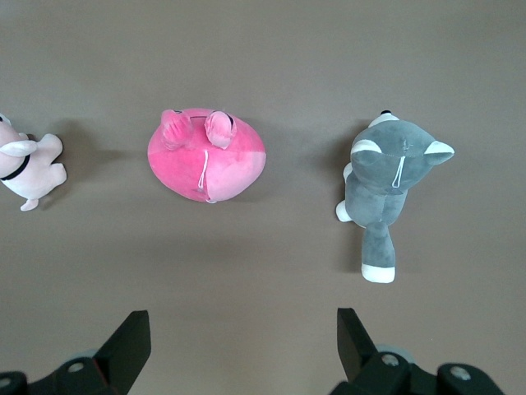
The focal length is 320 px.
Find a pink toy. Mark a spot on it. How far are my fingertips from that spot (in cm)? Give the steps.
Where the fingertips would meet: at (244, 314), depth ≈ 16.4 cm
Pink toy: at (207, 155), depth ≈ 45.2 cm
Ahead = object depth − fingertip depth = 45.2 − 16.4 = 28.8 cm
Right of the fingertips ≈ -7.1 cm
Down from the fingertips ≈ -12.1 cm
Straight-line distance = √(ahead² + right² + down²) = √(28.8² + (-7.1)² + (-12.1)²) = 32.0 cm
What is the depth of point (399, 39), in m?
0.564
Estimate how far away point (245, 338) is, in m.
0.644
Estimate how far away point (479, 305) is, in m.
0.618
